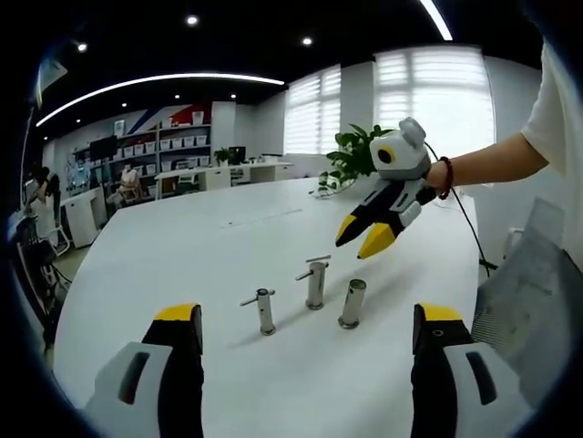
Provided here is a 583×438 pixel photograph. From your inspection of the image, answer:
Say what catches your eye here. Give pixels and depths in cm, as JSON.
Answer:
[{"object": "green plant", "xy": [352, 151], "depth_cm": 88.0}]

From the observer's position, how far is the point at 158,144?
11.841ft

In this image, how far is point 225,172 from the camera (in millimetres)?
2836

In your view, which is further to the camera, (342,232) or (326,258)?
(326,258)

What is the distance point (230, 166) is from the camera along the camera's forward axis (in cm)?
300.6

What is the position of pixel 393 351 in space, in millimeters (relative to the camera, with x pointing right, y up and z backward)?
(101, -146, -165)

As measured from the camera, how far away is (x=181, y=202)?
0.769m

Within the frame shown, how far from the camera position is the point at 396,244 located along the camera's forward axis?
42.8cm

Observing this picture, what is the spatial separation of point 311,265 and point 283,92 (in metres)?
5.050

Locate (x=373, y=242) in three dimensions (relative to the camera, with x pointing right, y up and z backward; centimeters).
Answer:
(7.9, -2.3, -21.1)

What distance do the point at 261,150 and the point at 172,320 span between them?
568.8cm

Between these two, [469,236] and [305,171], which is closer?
[469,236]

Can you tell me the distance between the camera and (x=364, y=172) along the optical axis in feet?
2.721

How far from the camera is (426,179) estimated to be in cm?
22.4

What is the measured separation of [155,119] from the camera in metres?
3.494

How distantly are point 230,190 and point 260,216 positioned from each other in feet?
1.663

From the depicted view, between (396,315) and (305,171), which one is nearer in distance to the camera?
(396,315)

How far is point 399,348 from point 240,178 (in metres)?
4.610
